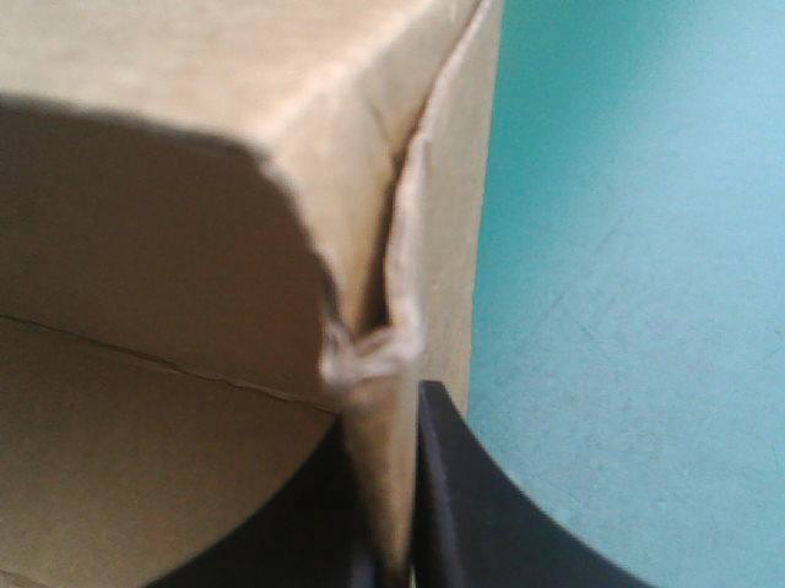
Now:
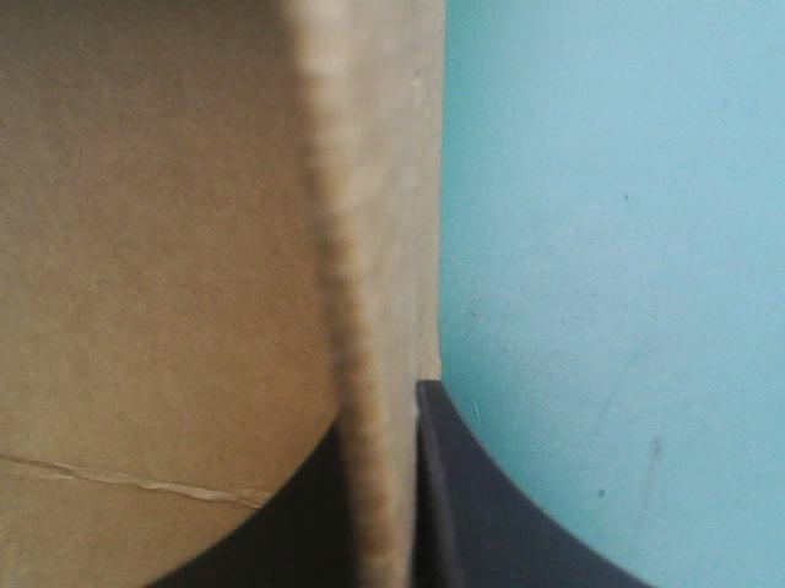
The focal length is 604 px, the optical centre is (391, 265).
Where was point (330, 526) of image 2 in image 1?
on the gripper
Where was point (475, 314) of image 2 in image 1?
[776, 333]
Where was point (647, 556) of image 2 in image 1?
out of view
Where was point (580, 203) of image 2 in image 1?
out of view
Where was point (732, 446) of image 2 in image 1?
out of view
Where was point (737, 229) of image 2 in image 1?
out of view
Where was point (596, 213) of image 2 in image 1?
out of view
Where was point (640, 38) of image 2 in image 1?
out of view
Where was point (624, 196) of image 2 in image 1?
out of view
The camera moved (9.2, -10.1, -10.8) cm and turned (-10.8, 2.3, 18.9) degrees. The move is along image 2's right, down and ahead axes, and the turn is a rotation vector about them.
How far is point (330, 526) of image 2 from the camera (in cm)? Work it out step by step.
In image 1: it moves with the camera, so can't triangulate
Depth ≈ 7.2 cm
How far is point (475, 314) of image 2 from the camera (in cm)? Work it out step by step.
In image 1: (776, 333)
Lens distortion: small
Corrected for the turn = (776, 333) rotated by (10.8, -2.3, -18.9) degrees = (732, 97)
Parallax in x = 732 − 475 = 257 px
Pixels from centre = 732 − 391 = 341 px
Depth = (focal length × move right − pixels from centre × move ahead) ÷ parallax = (604 × 9.2 − 341 × (-10.8)) ÷ 257 = (5556.8 − (-3682.8)) ÷ 257 = 9239.6 ÷ 257 = 36.0 cm
